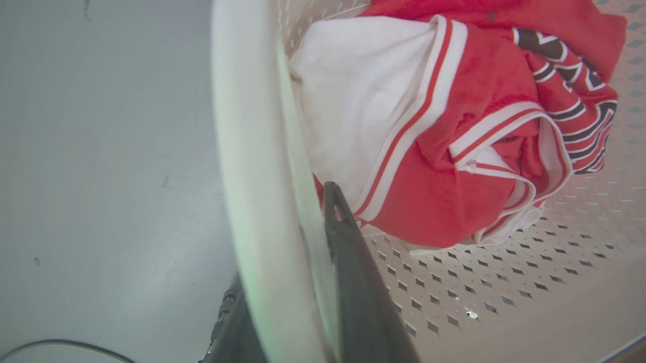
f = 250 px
Operator: From the camera, how far is the spot at pixel column 69, row 156 in cm?
Robot: 33.3
Operator: Between the spot at pixel column 69, row 156 and the spot at pixel column 96, row 61, how far is it in cm?
Robot: 15.4
Operator: Estimate the camera's range to the spot at pixel column 64, row 62. Answer in cm.
Robot: 36.1
Operator: How far is the spot at pixel column 128, row 39 away from the spot at pixel column 59, row 45 in cm?
Robot: 10.9
Operator: What distance is there between the spot at pixel column 64, row 62 and the spot at pixel column 89, row 46 in cm?
Robot: 4.7
Operator: Give me the depth of the spot at pixel column 128, row 39. Answer in cm.
Robot: 37.2
Operator: distance camera the spot at pixel column 173, row 89
Answer in cm.
Robot: 33.6
